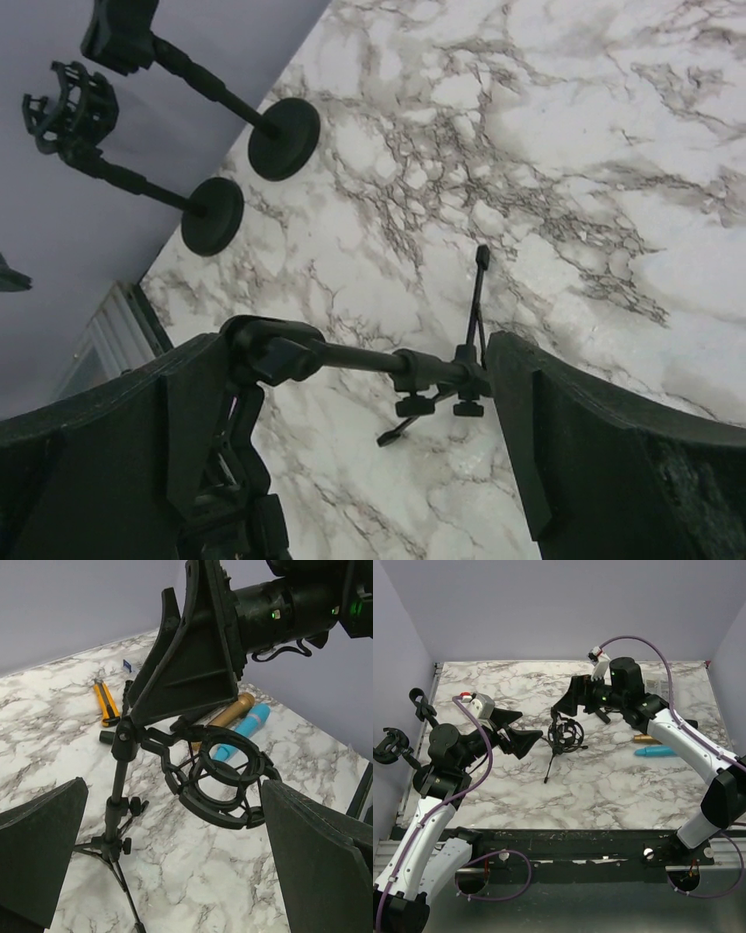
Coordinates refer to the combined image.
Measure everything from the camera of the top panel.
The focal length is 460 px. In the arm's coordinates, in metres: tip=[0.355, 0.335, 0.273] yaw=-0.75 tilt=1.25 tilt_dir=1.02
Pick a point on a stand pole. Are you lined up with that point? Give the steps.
Stand pole: at (361, 359)
Going straight down, the gripper lands at: (531, 395)
Offset right in the image ≈ -0.035 m
Offset up in the image ≈ 0.005 m
Image right, in the arm's axes = (cos(yaw), sin(yaw)) = (cos(-0.75), sin(-0.75)) = (0.732, -0.682)
Image up, in the arm's axes = (-sin(yaw), cos(yaw)) = (0.682, 0.732)
Move = offset right × image right + offset up × image up = -0.035 × (0.732, -0.682) + 0.005 × (0.682, 0.732) = (-0.022, 0.028) m
New position = tip + move = (0.355, 0.335) + (-0.022, 0.028) = (0.333, 0.363) m
Length of the move = √((-0.022)² + 0.028²) = 0.036 m
Lined up (within 0.02 m)? 0.036 ≥ 0.02, so no
